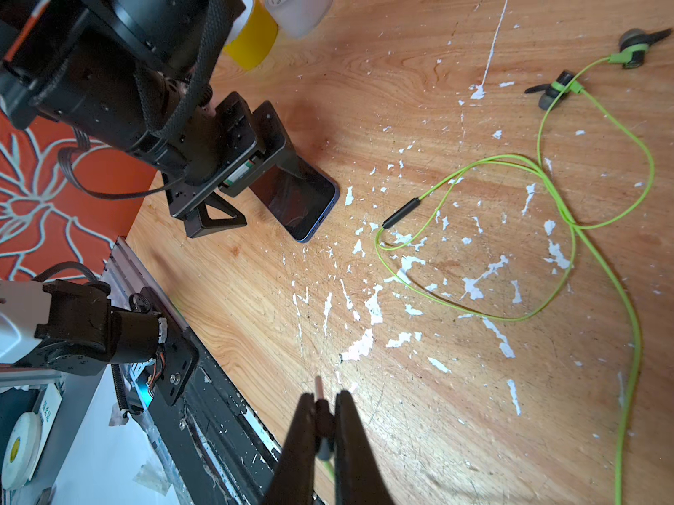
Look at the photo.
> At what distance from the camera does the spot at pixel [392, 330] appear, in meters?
That's 0.236 meters.
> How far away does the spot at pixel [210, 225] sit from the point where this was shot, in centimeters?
I'd say 29.6 centimeters.
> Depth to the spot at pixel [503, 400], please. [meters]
Close to 0.188 meters.
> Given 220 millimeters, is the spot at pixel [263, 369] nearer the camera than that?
no
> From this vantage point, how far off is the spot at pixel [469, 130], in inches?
Somewhere near 9.6 inches.
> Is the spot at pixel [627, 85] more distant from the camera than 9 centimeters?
yes
